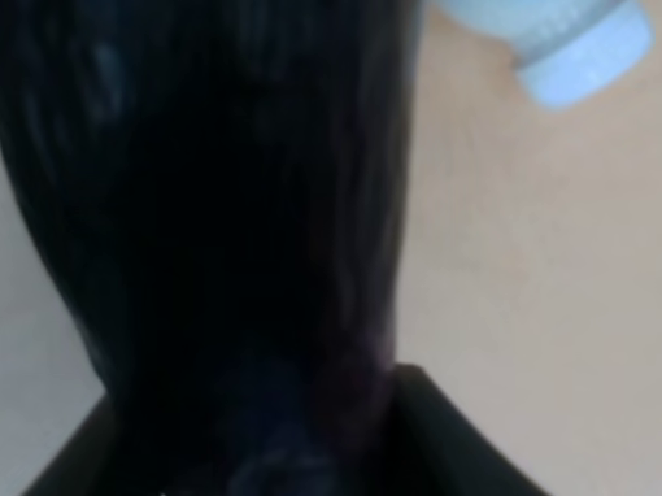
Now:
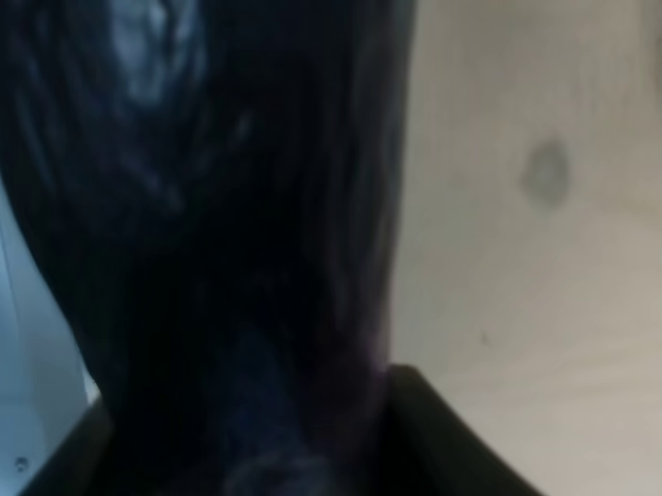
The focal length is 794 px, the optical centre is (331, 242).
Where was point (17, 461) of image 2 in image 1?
out of view
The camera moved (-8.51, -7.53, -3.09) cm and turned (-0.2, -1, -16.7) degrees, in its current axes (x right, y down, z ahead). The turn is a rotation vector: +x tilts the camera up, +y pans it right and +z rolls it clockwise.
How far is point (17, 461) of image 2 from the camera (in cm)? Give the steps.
Match in image 1: out of view, so can't triangulate
Estimated depth ≈ 49.1 cm
